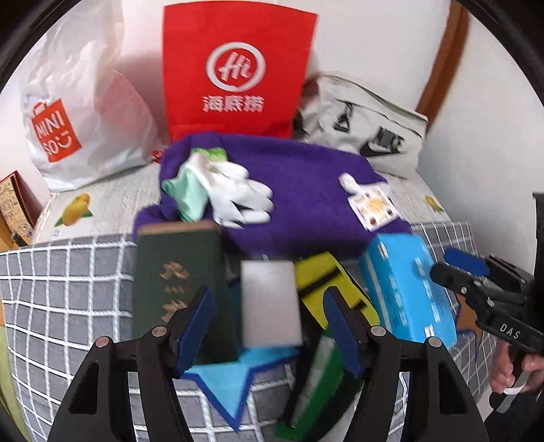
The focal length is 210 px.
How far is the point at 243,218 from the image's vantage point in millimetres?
234

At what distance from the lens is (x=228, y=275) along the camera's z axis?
8.60 inches

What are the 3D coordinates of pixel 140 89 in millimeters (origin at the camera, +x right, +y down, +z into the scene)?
(-238, -273, 261)

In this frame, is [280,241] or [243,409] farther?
[280,241]

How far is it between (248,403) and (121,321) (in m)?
0.144

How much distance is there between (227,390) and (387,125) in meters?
0.501

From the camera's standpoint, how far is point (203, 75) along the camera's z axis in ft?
0.768

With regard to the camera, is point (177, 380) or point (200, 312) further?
point (177, 380)

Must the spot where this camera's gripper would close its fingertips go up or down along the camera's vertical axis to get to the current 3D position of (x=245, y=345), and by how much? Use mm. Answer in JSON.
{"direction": "down", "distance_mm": 55}

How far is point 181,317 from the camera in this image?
0.081m

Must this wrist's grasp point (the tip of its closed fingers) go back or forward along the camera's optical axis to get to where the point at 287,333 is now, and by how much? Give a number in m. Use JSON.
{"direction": "forward", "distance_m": 0.036}

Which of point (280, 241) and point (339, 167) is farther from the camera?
point (339, 167)

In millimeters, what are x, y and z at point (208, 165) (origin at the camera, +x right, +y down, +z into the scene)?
(-74, -88, 241)

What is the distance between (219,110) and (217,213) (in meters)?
0.191

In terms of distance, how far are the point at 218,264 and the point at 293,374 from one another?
12.9 cm

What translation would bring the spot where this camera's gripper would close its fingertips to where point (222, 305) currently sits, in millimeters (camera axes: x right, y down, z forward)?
(-33, 15, 14)

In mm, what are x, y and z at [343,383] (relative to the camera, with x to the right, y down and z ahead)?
(69, 136, 148)

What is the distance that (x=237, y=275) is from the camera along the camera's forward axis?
220 millimetres

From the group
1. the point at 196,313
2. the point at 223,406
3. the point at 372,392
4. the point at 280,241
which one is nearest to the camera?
the point at 372,392

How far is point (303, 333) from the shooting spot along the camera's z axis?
0.588 feet

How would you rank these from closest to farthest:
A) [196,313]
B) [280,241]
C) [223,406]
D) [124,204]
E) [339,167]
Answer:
[196,313]
[223,406]
[280,241]
[124,204]
[339,167]

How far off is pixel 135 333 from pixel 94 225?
7.89 inches

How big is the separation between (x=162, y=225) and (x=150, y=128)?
0.754 ft

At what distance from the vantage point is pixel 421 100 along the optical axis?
43.7 cm

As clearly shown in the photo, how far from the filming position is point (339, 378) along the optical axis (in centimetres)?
15.0

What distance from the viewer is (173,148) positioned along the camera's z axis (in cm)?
26.9

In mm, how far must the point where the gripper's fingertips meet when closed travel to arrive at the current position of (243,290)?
57
